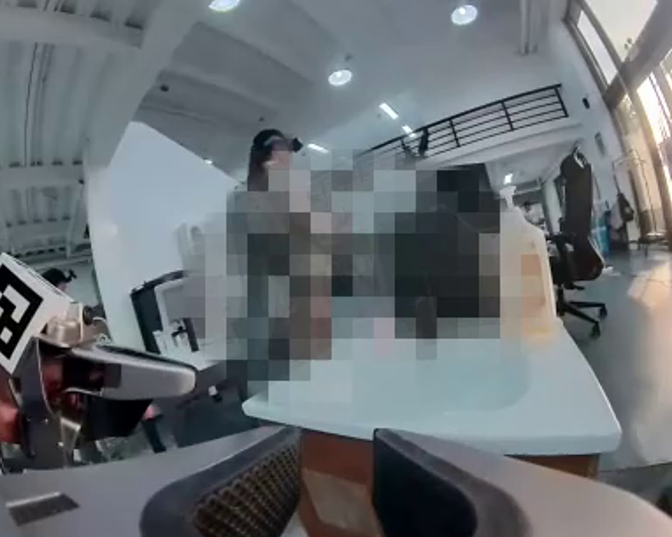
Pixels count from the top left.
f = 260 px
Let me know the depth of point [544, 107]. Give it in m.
4.475m.

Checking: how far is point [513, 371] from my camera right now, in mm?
379mm.

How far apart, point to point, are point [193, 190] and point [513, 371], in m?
4.692m.

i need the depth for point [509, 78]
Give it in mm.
4722mm.

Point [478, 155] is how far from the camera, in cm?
537.9cm.

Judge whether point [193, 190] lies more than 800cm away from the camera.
No.

